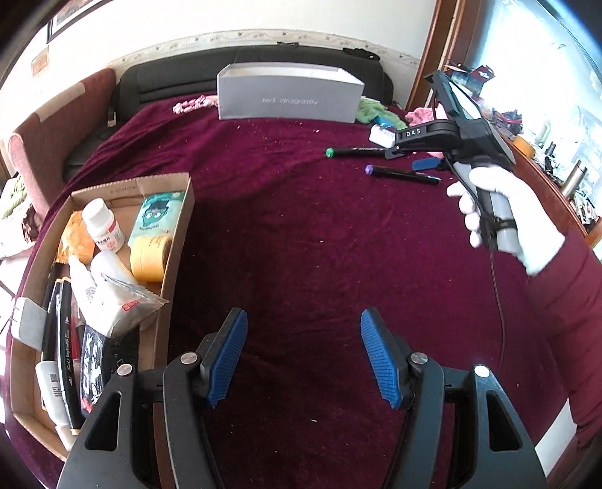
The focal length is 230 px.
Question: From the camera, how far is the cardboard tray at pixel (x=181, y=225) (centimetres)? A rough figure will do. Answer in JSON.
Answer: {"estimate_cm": 19}

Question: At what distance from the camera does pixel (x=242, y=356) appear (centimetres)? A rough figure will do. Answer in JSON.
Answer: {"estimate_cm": 16}

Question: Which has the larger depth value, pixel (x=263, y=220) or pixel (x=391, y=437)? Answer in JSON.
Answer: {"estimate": "pixel (x=263, y=220)"}

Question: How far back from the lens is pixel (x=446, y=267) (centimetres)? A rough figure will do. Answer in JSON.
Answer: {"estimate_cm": 23}

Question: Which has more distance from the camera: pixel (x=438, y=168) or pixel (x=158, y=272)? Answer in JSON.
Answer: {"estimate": "pixel (x=438, y=168)"}

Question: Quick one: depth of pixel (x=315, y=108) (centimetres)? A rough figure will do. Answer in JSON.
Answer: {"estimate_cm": 39}

